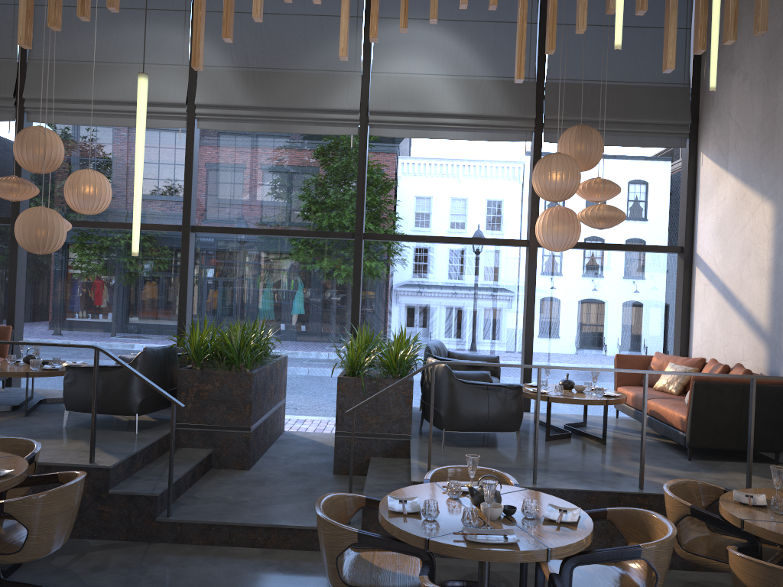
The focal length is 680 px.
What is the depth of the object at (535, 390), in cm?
661.0
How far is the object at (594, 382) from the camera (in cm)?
658.6
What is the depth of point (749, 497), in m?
3.896
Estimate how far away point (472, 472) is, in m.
3.738
